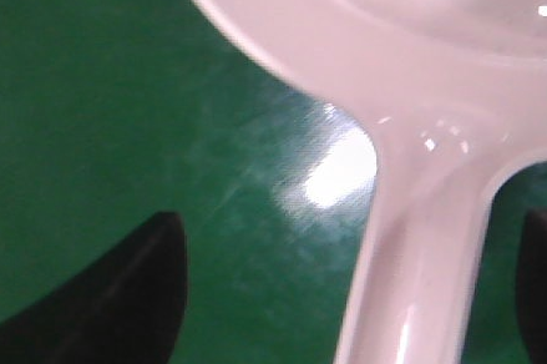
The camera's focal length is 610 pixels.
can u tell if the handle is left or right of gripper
Right!
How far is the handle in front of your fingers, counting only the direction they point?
2.0 cm.
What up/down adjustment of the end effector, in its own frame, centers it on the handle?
Moving 3.8 cm down aligns it.
